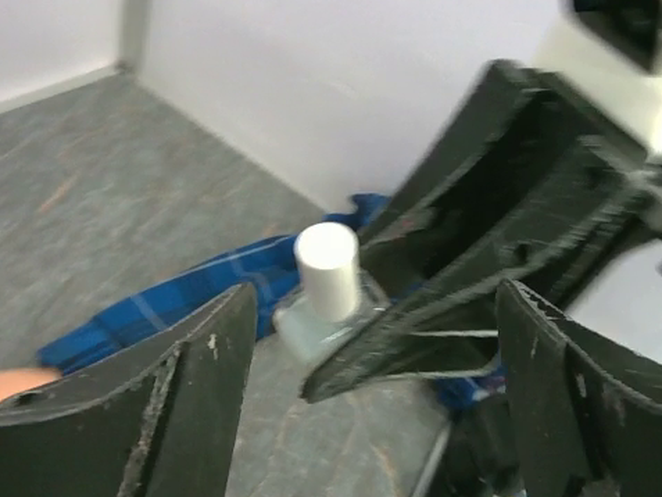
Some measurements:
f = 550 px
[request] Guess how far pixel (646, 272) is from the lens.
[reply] about 69.1 centimeters
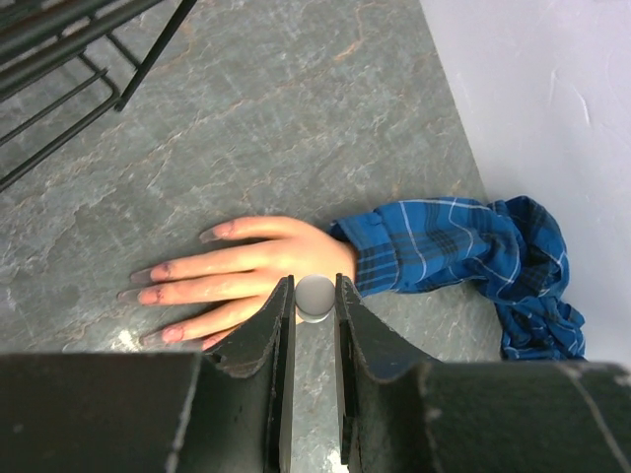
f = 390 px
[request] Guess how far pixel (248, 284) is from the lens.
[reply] about 27.4 centimeters
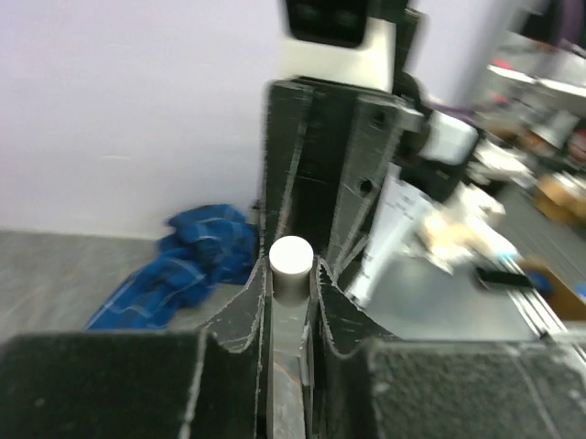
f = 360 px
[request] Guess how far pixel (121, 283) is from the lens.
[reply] about 67.5 centimeters
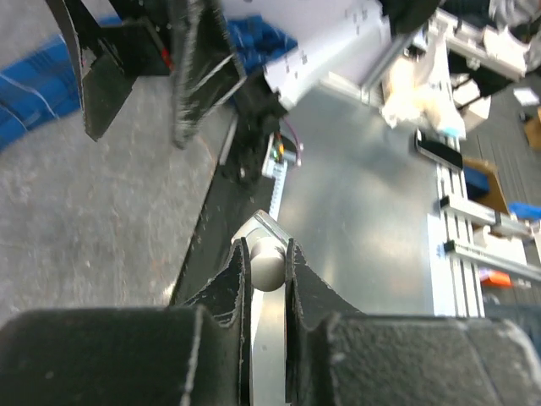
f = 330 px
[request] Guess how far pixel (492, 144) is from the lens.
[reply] about 241.5 centimeters
